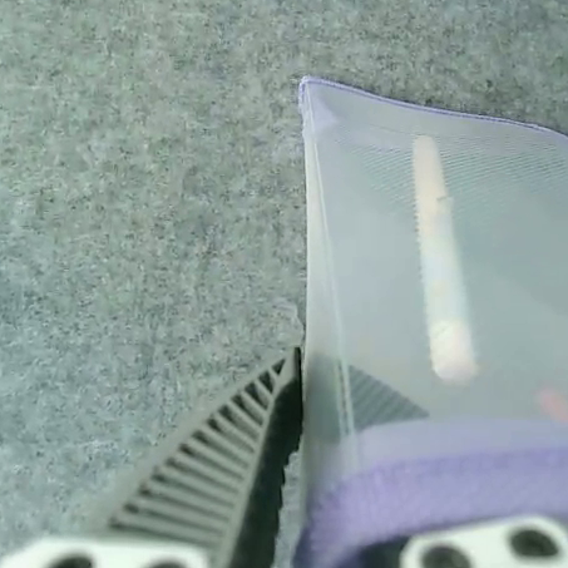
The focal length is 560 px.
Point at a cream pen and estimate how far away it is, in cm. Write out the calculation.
Position in the image: (440, 262)
Opposite edges: (420, 262), (459, 257)
Span in the image = √((459 - 420)² + (262 - 257)²) = 39 px
Real span ≈ 1.7 cm
Depth = focal length · real span / span in the image = 560 · 1.7 / 39 = 24.4 cm
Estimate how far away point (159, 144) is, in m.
0.260
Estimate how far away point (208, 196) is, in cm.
25.9
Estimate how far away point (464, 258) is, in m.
0.243
